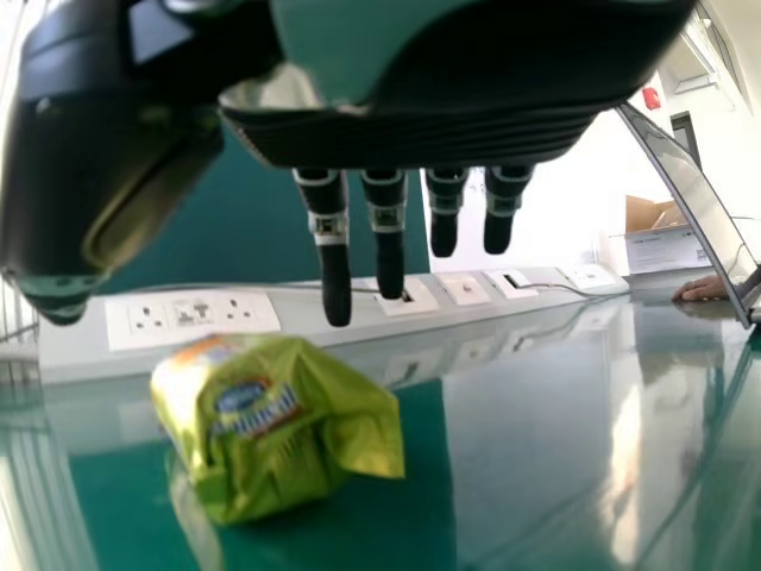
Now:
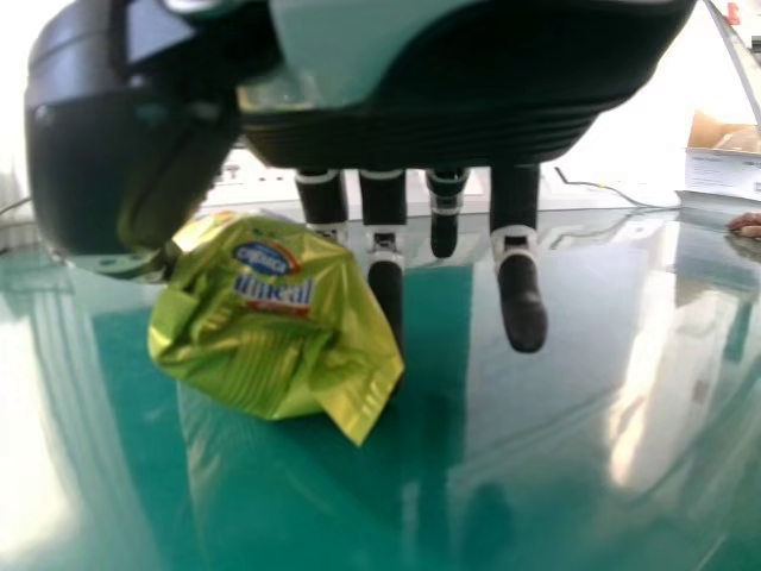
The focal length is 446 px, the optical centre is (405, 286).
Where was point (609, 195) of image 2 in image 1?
[560, 292]
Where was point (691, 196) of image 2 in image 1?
[639, 278]
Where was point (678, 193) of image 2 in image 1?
[625, 278]
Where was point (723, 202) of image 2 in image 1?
[670, 277]
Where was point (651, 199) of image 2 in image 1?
[600, 288]
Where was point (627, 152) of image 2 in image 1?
[570, 250]
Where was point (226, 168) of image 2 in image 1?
[194, 307]
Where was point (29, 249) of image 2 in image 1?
[7, 387]
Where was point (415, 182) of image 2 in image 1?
[375, 306]
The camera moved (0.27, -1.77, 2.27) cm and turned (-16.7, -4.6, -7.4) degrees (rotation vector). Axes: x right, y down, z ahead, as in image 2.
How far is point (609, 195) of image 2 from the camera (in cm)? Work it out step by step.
Same point in image 1: (560, 292)
Lens distortion: too large to triangulate
Estimated depth ≈ 83.9 cm
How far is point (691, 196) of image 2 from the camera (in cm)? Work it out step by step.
Same point in image 1: (639, 278)
Lens distortion: too large to triangulate
Estimated depth ≈ 100.5 cm
